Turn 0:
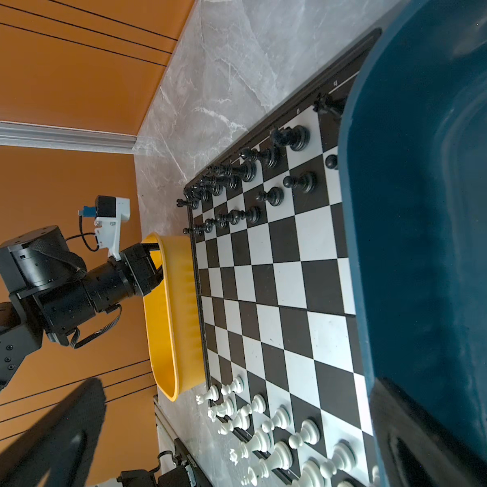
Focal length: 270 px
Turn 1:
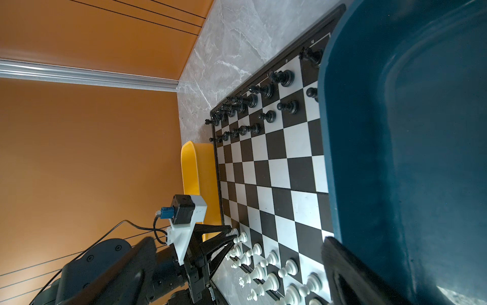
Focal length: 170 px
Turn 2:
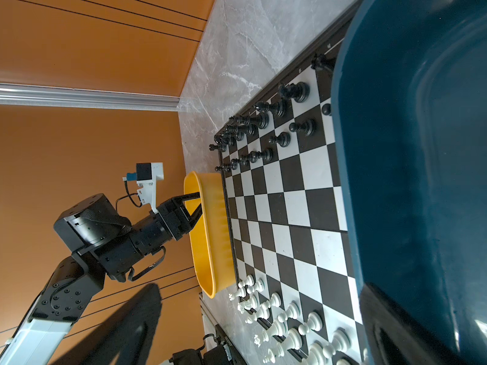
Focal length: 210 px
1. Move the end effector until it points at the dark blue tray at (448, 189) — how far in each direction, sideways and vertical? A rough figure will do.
right: 0.12 meters / up: 0.02 meters
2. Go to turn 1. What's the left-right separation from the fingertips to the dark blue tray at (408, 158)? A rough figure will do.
right: 0.13 meters
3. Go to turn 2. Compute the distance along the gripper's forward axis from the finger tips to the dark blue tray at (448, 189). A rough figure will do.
0.05 meters
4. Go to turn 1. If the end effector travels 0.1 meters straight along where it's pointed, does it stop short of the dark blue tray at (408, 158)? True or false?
false
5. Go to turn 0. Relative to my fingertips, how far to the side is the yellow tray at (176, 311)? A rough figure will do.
left: 0.08 meters
